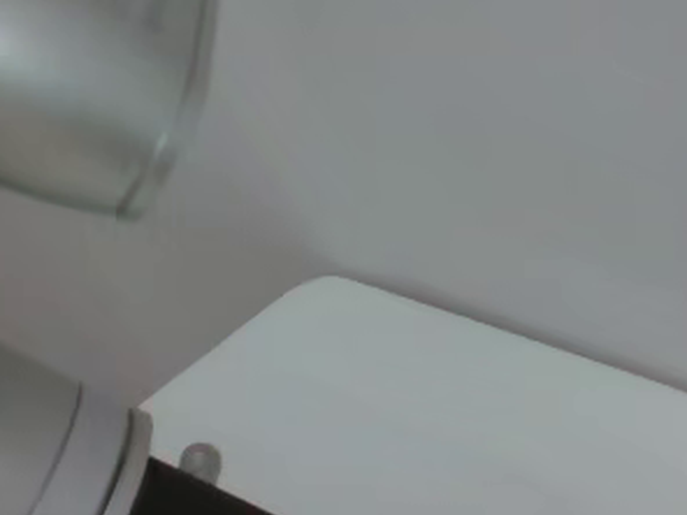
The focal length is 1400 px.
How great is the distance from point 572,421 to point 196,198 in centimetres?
24.3

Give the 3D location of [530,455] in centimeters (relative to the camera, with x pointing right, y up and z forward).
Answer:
(7.4, -7.9, 56.1)

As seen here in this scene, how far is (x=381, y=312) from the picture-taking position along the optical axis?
67.6 centimetres

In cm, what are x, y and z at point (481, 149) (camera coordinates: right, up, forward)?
(5.4, 4.2, 54.5)

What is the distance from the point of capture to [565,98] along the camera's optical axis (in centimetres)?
50.0

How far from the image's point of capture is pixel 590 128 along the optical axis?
501 millimetres

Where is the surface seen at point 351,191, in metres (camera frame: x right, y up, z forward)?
(0.004, 0.029, 0.622)

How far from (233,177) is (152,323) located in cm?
19.0

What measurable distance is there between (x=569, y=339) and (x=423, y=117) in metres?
0.12

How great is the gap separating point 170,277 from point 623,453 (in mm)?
326

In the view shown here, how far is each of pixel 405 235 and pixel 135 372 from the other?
13.04 inches

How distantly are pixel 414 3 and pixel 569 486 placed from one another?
0.634ft

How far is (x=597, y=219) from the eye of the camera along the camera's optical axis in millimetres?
529

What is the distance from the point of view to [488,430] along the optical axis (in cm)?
58.0

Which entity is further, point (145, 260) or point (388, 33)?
point (145, 260)

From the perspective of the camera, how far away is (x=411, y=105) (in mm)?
554

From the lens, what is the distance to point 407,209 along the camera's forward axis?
0.60 meters

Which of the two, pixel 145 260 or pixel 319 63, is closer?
pixel 319 63

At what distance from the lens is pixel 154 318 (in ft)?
2.74

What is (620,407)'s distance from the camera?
1.854 ft
